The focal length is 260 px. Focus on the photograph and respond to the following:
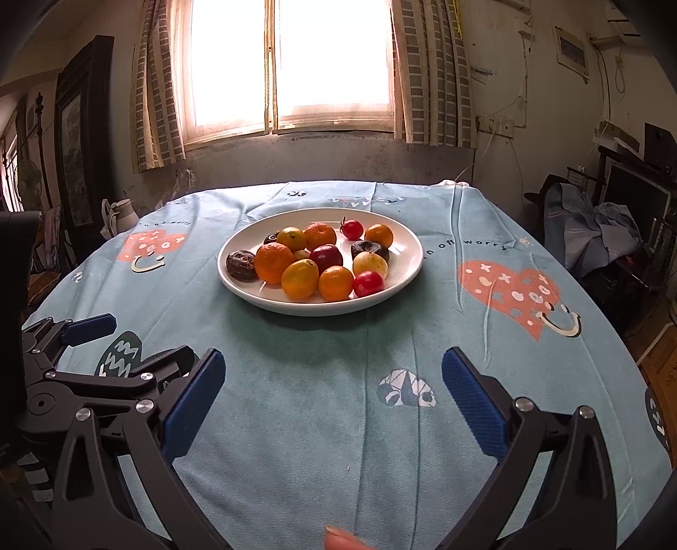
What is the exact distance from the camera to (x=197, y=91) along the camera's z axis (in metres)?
0.984

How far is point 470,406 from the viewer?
0.079m

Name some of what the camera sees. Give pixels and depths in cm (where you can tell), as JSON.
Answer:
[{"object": "teal cloth", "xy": [296, 381], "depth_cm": 19.5}, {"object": "dark plum", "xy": [326, 256], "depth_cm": 28.6}, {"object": "white oval plate", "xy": [406, 271]}]

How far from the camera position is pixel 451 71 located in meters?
0.688

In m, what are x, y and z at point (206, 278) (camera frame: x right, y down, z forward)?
(-0.173, 0.003, 0.320)

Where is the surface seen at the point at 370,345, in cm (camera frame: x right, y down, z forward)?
(3.1, 6.1, 22.3)

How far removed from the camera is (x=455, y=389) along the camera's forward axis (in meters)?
0.095

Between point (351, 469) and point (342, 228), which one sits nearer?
point (351, 469)

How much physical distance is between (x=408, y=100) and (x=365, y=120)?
26.8 centimetres

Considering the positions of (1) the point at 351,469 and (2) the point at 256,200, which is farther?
(2) the point at 256,200

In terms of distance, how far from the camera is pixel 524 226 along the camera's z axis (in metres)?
1.089

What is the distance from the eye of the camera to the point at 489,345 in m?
0.200

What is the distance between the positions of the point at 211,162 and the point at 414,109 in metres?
0.963

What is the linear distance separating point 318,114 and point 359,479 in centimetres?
121.2

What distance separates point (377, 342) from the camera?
0.224 metres

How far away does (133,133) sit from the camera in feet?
2.694

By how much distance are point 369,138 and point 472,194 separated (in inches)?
25.45

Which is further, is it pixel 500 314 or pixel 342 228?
pixel 342 228
